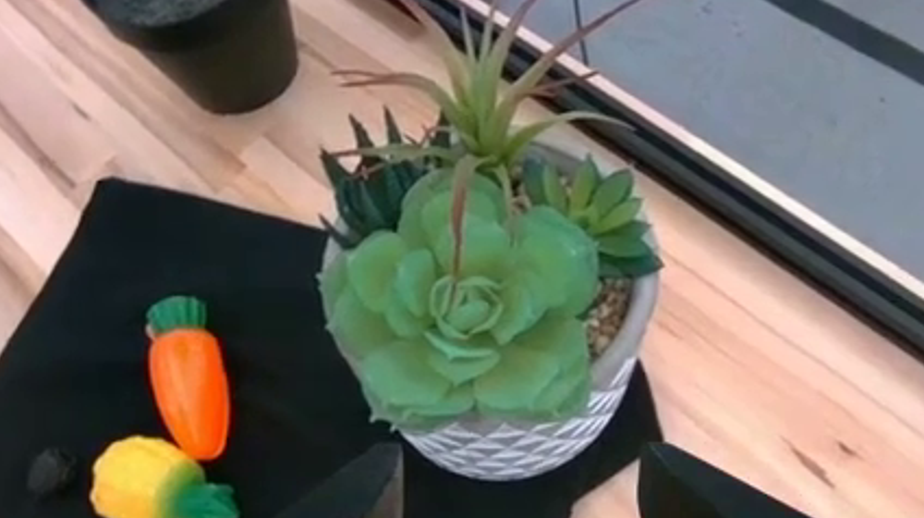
- the carrot seen at (190, 392) separation from fingertips (inches): 12
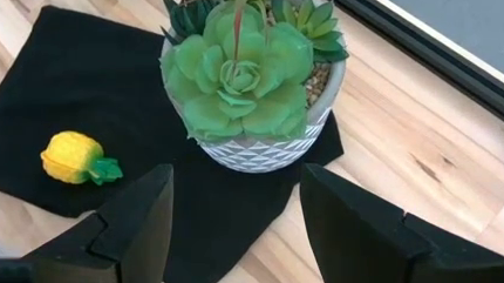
- the white pot seen at (259, 154) separation from fingertips (inches): 7
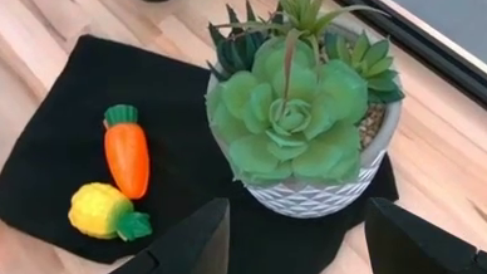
- the carrot seen at (127, 155) separation from fingertips (inches): 12
